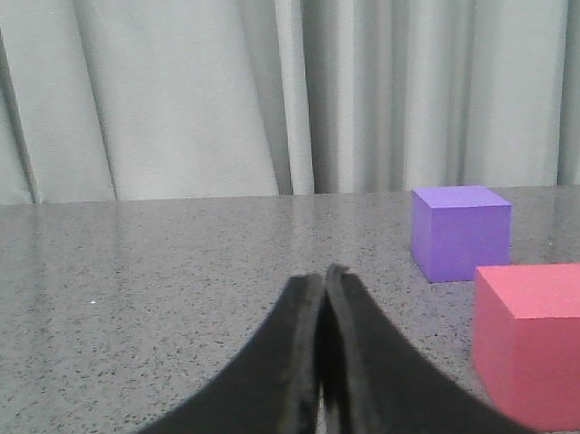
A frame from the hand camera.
<question>Please work out how wide the purple cube seen at (459, 223) is.</question>
<answer>0.078 m</answer>
<question>Give me the depth of the red cube seen at (559, 340).</question>
<answer>0.243 m</answer>
<question>Work out how far the purple cube seen at (459, 223) is from the camera's viewpoint.</question>
<answer>0.404 m</answer>
